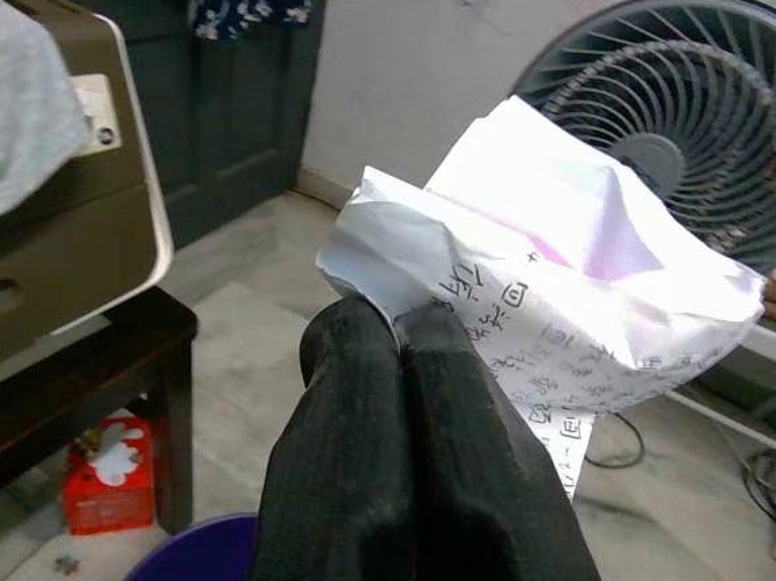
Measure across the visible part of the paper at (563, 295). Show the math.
True size ≈ 6.1 cm
Edges: (431, 178), (669, 389)
Size in the image = √((669 − 431)² + (389 − 178)²) = 318 px
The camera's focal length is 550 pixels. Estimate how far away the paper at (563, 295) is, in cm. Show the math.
Depth = focal length × true size ÷ size in the image = 550 × 6.1 ÷ 318 = 10.6 cm
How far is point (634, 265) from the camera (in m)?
0.11
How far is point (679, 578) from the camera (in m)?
0.90
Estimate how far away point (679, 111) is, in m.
0.43
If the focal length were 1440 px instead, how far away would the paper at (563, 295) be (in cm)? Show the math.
Depth = focal length × true size ÷ size in the image = 1440 × 6.1 ÷ 318 = 27.6 cm
